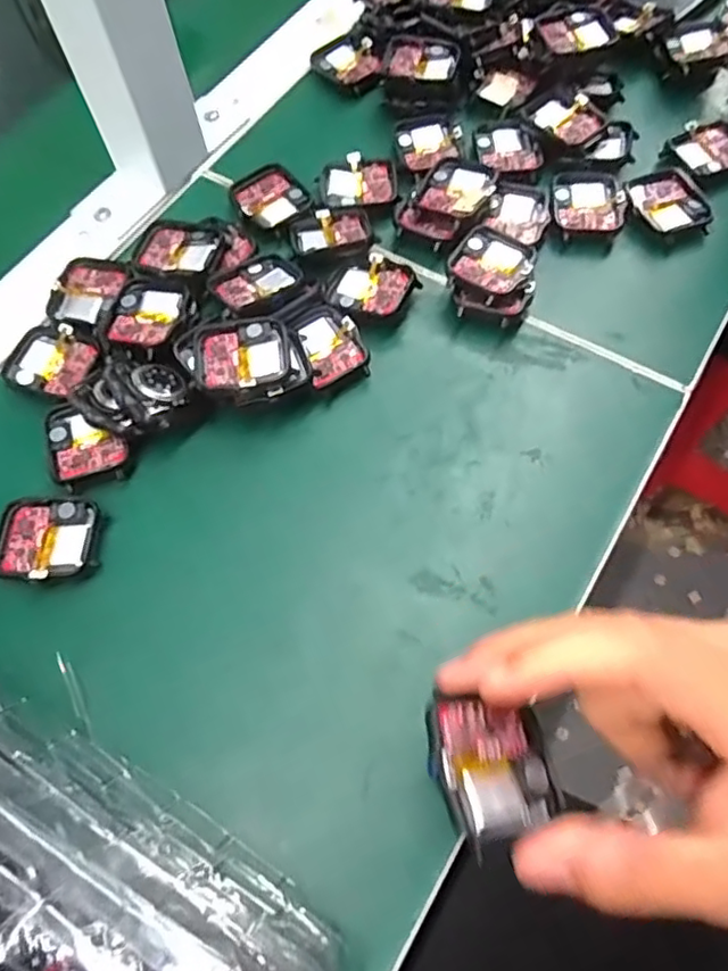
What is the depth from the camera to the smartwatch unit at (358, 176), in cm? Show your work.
Edge pixels: (319, 179), (396, 179)
Real size across the line of sight ≈ 4.3 cm
Size in pixels = 396 - 319 = 77 px
Focal length ≈ 660 px
Depth = focal length × real size / size in pixels = 660 × 4.3 / 77 = 36.9 cm
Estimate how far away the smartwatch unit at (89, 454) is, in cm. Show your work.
Edge pixels: (46, 446), (131, 446)
Real size across the line of sight ≈ 4.0 cm
Size in pixels = 131 - 46 = 85 px
Depth = focal length × real size / size in pixels = 660 × 4.0 / 85 = 31.1 cm
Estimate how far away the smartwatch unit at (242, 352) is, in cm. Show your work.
Edge pixels: (193, 356), (291, 356)
Real size across the line of sight ≈ 4.5 cm
Size in pixels = 291 - 193 = 98 px
Depth = focal length × real size / size in pixels = 660 × 4.5 / 98 = 30.3 cm
